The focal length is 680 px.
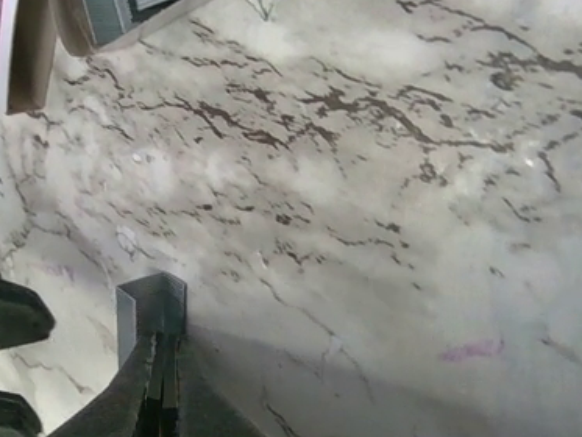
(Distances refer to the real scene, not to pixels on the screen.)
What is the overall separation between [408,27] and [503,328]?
0.044 metres

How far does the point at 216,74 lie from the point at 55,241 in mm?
80

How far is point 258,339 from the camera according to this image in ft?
0.435

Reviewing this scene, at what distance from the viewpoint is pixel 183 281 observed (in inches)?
5.66

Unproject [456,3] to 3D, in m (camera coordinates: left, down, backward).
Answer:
(-0.021, -0.027, -0.091)

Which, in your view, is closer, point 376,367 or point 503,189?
point 503,189

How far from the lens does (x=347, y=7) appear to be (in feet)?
0.333

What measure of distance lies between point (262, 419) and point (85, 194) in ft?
0.226

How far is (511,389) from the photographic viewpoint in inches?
3.93

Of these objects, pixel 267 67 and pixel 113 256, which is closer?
pixel 267 67

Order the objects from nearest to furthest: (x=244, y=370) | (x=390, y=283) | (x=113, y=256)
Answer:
(x=390, y=283) → (x=244, y=370) → (x=113, y=256)

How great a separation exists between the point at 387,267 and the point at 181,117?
0.165 ft

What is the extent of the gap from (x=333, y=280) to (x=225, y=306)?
2.9 cm

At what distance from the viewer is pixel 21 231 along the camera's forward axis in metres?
0.188

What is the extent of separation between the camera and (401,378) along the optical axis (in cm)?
11.2

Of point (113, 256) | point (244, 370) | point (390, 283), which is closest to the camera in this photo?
point (390, 283)

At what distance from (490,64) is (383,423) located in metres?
0.061

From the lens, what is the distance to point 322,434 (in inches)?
5.02

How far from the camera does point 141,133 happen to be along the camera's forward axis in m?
0.140

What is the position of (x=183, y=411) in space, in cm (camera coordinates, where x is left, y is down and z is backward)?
(1.5, 2.7, -9.4)

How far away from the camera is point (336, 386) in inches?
4.80

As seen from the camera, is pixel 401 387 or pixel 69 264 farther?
pixel 69 264

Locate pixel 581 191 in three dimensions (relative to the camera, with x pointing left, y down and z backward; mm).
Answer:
(-35, -3, -87)
